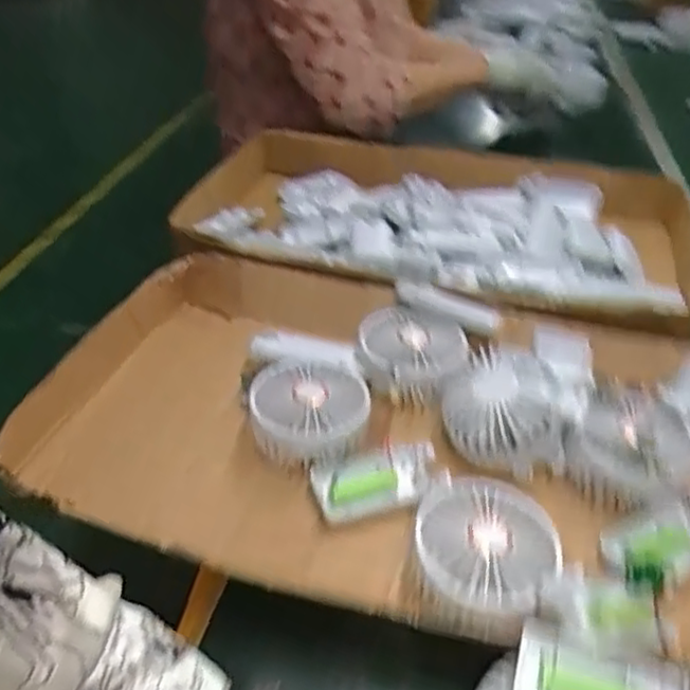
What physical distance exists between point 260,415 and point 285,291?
0.182 m

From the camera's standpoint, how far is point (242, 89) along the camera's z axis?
104.3 centimetres

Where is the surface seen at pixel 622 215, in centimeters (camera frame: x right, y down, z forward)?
(36.3, -16.9, 95.8)

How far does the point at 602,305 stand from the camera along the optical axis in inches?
24.97

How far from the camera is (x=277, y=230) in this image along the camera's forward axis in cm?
80.7

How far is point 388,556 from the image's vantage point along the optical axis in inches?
18.65

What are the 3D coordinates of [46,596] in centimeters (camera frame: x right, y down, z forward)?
(-13.0, 11.0, 32.0)

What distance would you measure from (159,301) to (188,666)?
355 mm

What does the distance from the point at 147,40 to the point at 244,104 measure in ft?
1.297

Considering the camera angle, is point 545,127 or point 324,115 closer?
point 324,115

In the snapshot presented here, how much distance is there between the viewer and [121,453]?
709mm

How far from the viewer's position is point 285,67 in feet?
3.150

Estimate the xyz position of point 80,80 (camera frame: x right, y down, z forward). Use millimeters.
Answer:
(-543, -543, 1510)

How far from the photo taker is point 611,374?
26.07 inches

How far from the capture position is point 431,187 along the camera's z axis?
2.714ft

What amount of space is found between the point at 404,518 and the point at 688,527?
7.54 inches

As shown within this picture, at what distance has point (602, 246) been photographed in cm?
79.1

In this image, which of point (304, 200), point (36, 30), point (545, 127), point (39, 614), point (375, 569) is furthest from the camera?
point (36, 30)

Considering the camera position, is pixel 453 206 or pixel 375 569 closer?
pixel 375 569

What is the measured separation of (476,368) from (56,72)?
1337 mm

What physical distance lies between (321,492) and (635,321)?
1.058 ft

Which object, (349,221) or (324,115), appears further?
(324,115)

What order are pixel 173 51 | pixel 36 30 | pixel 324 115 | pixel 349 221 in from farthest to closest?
pixel 36 30
pixel 173 51
pixel 324 115
pixel 349 221
